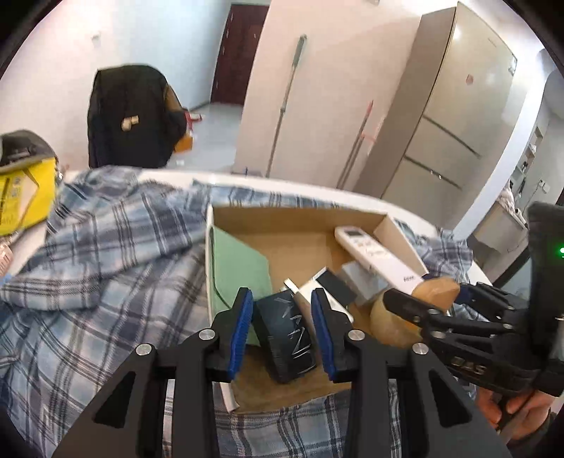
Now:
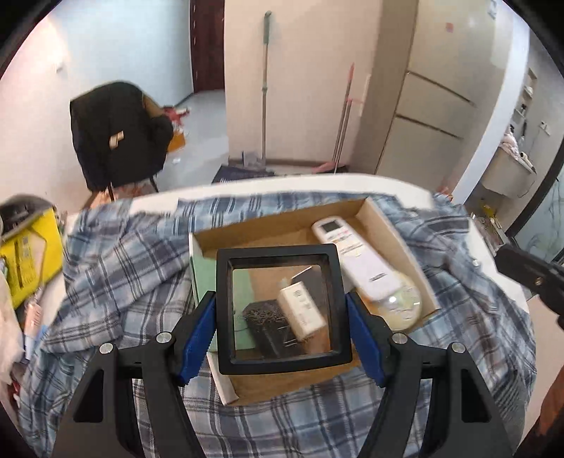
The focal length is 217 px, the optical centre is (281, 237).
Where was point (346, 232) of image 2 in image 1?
[369, 240]
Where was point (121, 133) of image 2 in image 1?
[135, 117]
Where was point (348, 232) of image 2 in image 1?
[371, 241]
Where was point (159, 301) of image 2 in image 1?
[152, 276]
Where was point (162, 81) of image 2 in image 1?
[183, 81]
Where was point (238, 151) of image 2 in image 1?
[242, 167]
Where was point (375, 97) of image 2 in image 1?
[386, 137]
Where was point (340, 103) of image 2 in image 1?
[352, 137]
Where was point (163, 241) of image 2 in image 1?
[171, 212]
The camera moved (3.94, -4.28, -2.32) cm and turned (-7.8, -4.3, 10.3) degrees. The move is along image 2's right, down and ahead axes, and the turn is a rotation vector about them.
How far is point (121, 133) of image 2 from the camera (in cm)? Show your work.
Same point in image 1: (135, 117)
Lens distortion: too large to triangulate
Depth by eye ≈ 83.2 cm
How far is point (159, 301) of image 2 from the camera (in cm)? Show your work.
Same point in image 1: (152, 276)
Lens distortion: too large to triangulate
Depth by eye ≈ 21.8 cm
